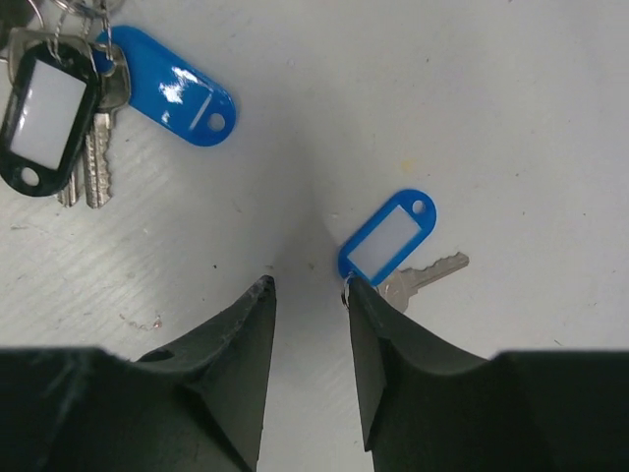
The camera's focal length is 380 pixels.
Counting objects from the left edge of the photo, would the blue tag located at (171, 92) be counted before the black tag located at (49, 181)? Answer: no
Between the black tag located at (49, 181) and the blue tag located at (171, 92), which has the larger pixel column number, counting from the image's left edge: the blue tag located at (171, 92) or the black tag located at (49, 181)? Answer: the blue tag
